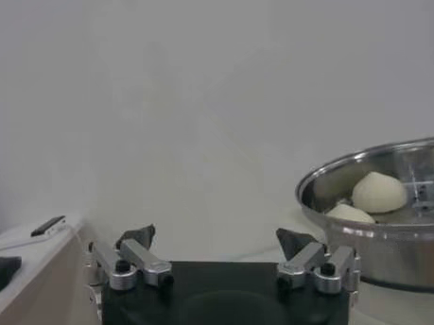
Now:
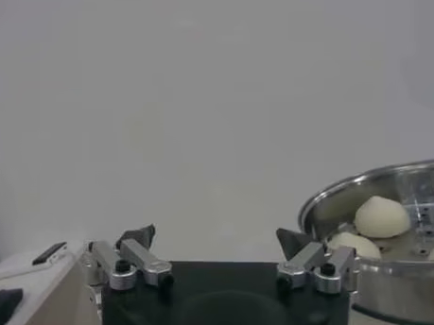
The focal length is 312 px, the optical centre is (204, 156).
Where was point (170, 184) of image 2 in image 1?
[169, 161]
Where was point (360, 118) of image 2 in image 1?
[362, 98]
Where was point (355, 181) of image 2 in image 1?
[354, 158]
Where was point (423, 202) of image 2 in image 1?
[420, 180]
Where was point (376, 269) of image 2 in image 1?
[372, 235]
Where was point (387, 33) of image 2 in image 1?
[392, 12]
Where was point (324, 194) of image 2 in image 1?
[323, 169]
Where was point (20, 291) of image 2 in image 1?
[18, 259]
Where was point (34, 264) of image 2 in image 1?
[32, 235]
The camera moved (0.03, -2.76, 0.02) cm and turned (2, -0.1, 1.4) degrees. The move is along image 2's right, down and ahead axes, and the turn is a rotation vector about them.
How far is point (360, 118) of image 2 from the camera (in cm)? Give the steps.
In image 1: (362, 98)
Lens distortion: small
Corrected for the turn = (362, 98) rotated by (-2, 0.1, -1.4) degrees = (360, 105)
Shift in y = 105 - 118 = -13 px
Pixels from centre = 105 - 156 = -51 px
Depth = (focal length * move down - pixels from centre * move ahead) / shift = (312 * (-2.76) - (-51) * 0.02) / (-13) = (-861.12 - (-1.02)) / (-13) = -860.1 / (-13) = 66.2 cm
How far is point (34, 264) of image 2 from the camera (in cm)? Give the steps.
In image 1: (32, 235)
Lens distortion: small
Corrected for the turn = (32, 235) rotated by (-2, 0.1, -1.4) degrees = (33, 251)
Shift in y = 251 - 264 = -13 px
Pixels from centre = 251 - 156 = 95 px
Depth = (focal length * move down - pixels from centre * move ahead) / shift = (312 * (-2.76) - 95 * 0.02) / (-13) = (-861.12 - 1.9) / (-13) = -863.02 / (-13) = 66.4 cm
